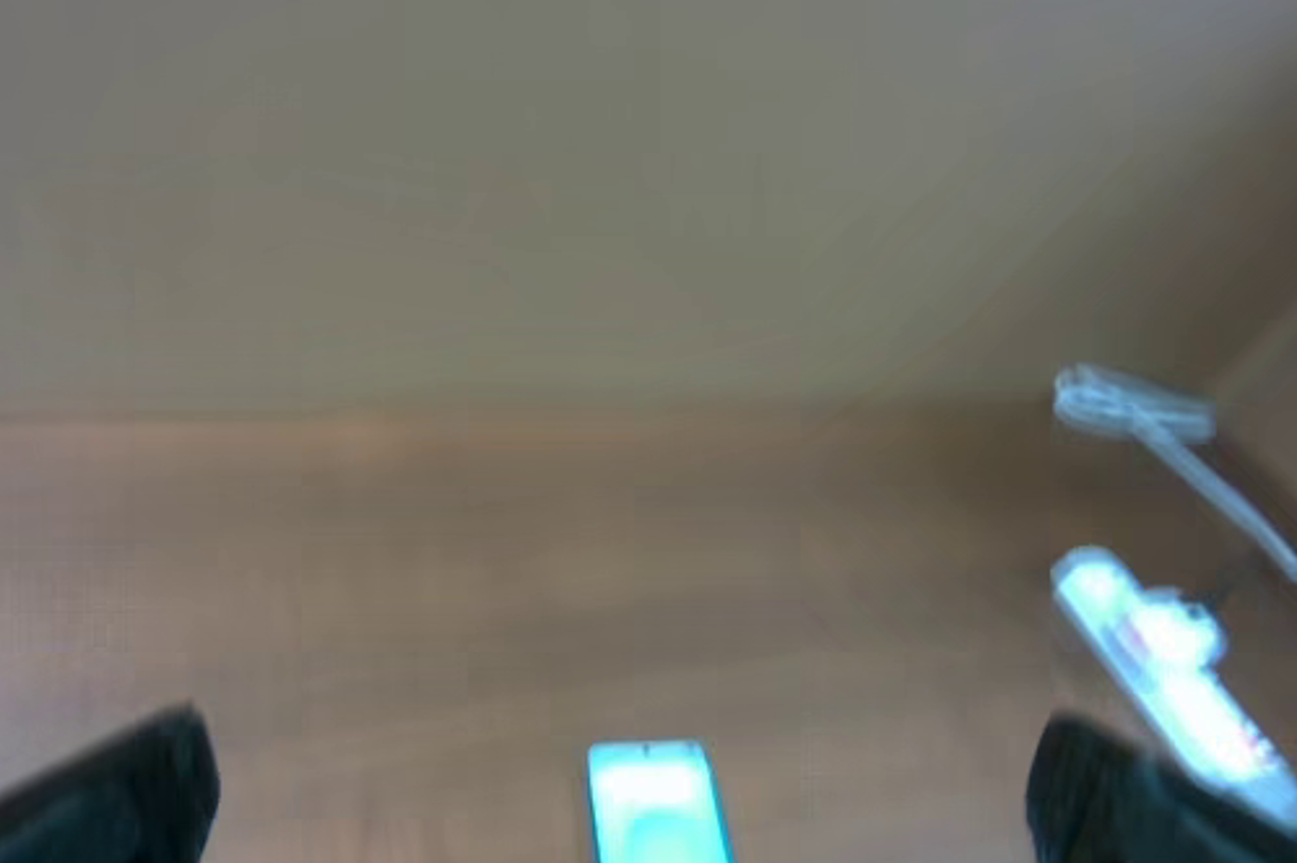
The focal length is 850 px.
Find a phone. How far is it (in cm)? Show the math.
Position in the image: (661, 827)
Endpoints: (595, 841), (724, 826)
Size in pixels = √((724 - 595)² + (841 - 826)²) = 130 px
Actual size ≈ 6.9 cm
Distance = focal length × actual size / size in pixels = 850 × 6.9 / 130 = 45.1 cm
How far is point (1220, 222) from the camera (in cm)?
74.4
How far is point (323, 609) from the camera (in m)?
0.47
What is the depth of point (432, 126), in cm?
46.3
